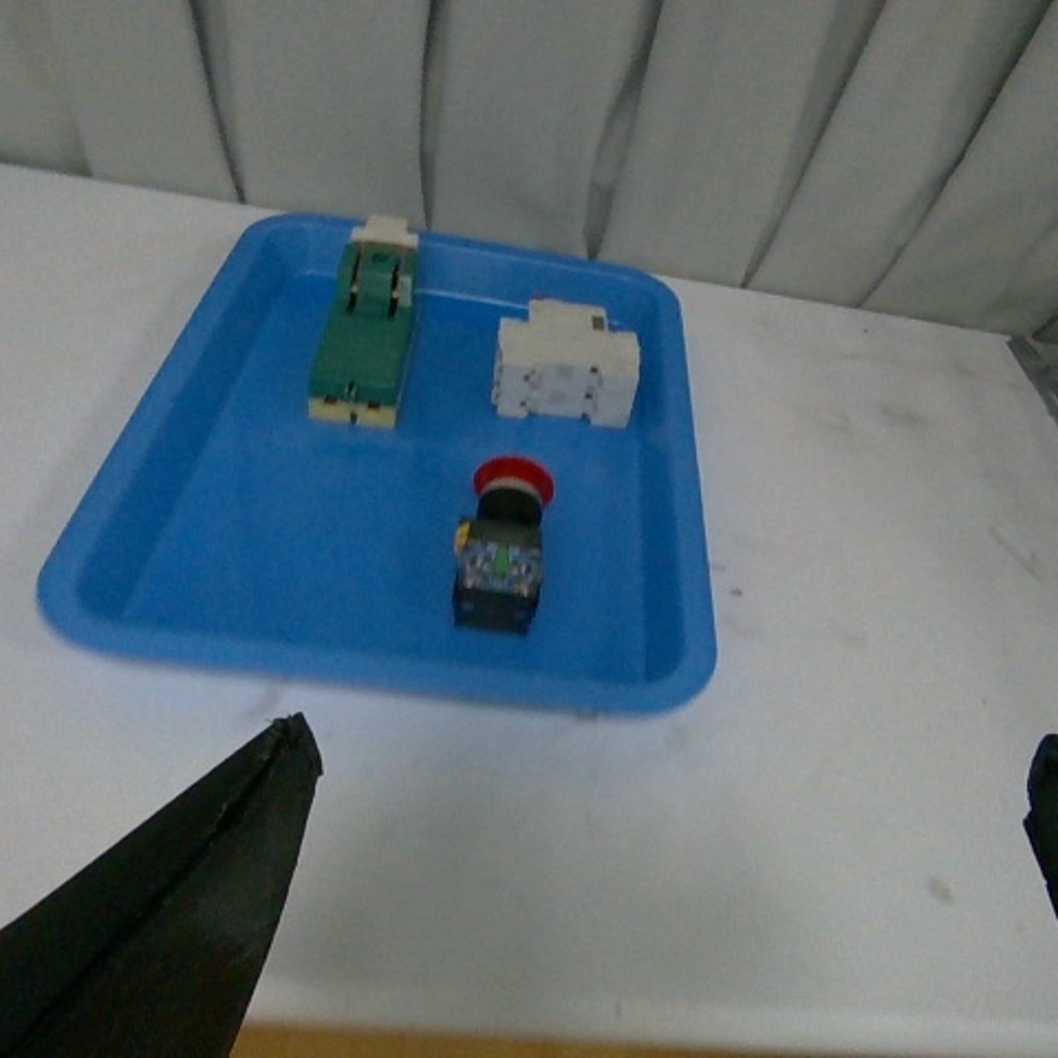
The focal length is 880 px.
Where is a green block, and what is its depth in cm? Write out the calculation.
Pixel: (364, 331)
Opposite edges: (329, 314), (411, 332)
Apparent size = √((411 − 329)² + (332 − 314)²) = 84 px
Actual size ≈ 4.4 cm
Distance from the camera = focal length × actual size / apparent size = 880 × 4.4 / 84 = 46.1 cm
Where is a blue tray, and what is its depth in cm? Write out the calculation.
Pixel: (184, 549)
Opposite edges: (129, 424), (700, 494)
Apparent size = √((700 − 129)² + (494 − 424)²) = 575 px
Actual size ≈ 26.0 cm
Distance from the camera = focal length × actual size / apparent size = 880 × 26.0 / 575 = 39.8 cm
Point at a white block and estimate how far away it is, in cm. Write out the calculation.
Pixel: (567, 369)
Opposite edges: (496, 355), (638, 369)
Apparent size = √((638 − 496)² + (369 − 355)²) = 143 px
Actual size ≈ 7.6 cm
Distance from the camera = focal length × actual size / apparent size = 880 × 7.6 / 143 = 46.8 cm
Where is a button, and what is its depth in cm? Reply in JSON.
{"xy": [503, 545], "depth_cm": 37.4}
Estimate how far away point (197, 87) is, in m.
0.52
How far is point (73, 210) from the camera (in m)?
0.54
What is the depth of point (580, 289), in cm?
54.4
